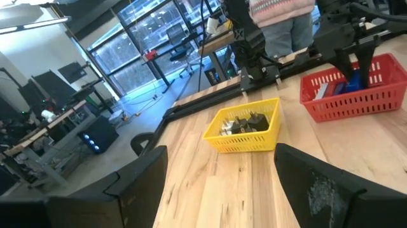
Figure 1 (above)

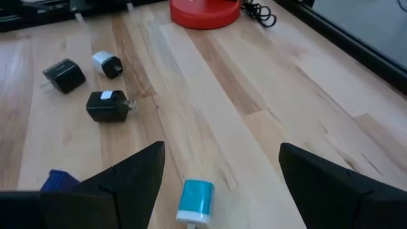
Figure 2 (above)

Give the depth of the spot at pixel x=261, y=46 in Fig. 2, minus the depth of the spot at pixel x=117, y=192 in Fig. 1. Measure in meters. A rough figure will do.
0.3 m
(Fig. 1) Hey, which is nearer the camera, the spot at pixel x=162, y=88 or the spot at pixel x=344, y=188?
the spot at pixel x=344, y=188
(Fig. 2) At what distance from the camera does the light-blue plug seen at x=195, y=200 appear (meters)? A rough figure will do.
0.2 m
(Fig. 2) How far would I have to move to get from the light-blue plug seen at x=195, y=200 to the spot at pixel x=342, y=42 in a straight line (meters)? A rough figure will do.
0.4 m
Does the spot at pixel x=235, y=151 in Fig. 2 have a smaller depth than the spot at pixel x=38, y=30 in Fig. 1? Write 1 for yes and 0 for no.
1
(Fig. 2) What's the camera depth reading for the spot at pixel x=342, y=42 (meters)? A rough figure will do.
0.3 m
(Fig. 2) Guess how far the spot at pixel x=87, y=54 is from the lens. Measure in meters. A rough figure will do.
0.4 m
